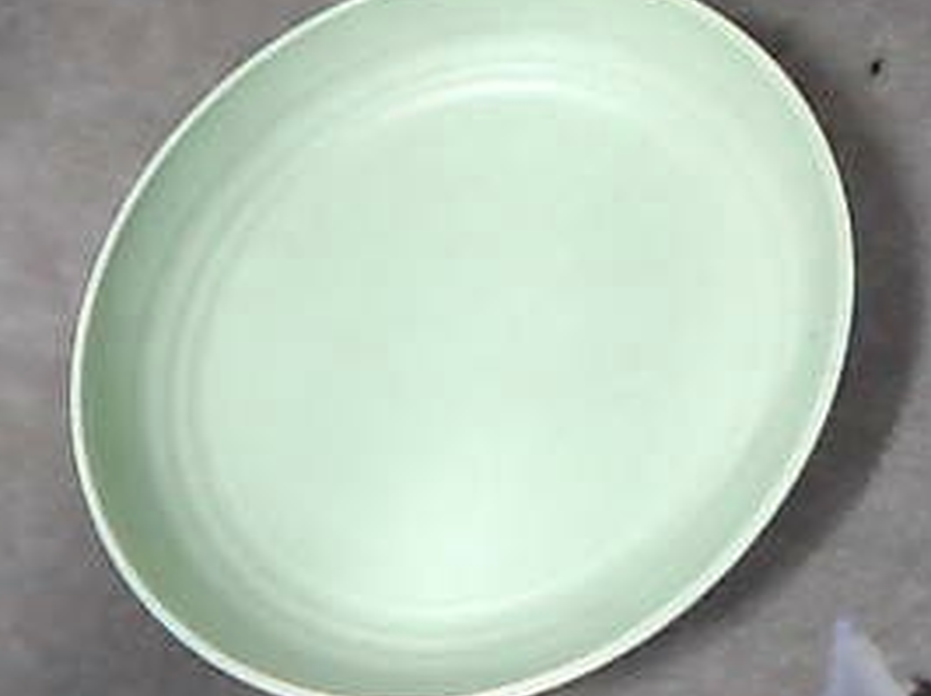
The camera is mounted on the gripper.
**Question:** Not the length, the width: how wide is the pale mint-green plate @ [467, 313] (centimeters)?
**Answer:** 19.8 cm

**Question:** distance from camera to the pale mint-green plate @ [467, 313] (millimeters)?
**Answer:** 402 mm

